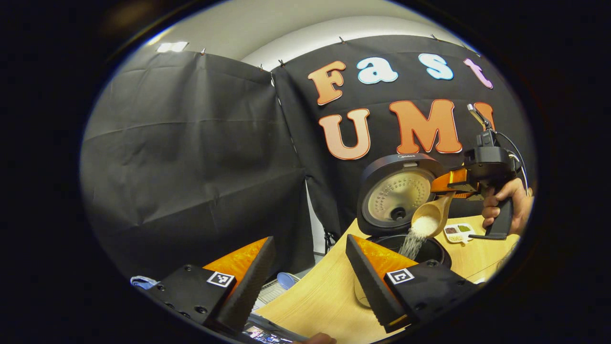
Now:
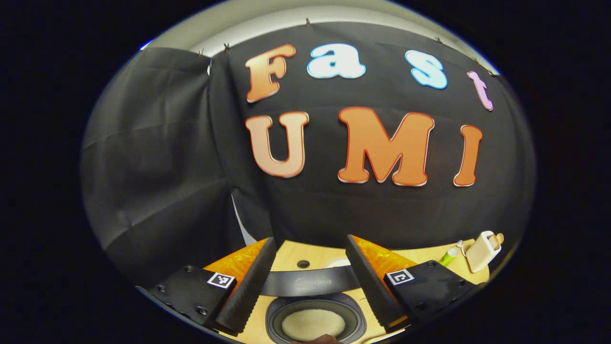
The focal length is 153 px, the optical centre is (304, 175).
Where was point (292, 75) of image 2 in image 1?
[348, 83]
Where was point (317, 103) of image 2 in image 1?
[371, 102]
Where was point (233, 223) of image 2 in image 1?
[304, 207]
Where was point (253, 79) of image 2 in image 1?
[319, 87]
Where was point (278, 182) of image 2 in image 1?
[348, 165]
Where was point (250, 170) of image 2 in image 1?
[321, 161]
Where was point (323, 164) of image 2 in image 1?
[383, 144]
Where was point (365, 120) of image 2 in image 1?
[407, 109]
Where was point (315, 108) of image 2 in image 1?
[370, 105]
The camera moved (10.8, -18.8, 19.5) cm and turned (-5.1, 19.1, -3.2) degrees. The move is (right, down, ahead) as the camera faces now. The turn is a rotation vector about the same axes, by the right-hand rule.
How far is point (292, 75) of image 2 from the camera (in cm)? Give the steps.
Same point in image 1: (348, 83)
Lens distortion: too large to triangulate
Estimated depth ≈ 53.8 cm
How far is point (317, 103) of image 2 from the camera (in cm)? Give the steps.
Same point in image 1: (371, 102)
Lens distortion: too large to triangulate
Estimated depth ≈ 54.3 cm
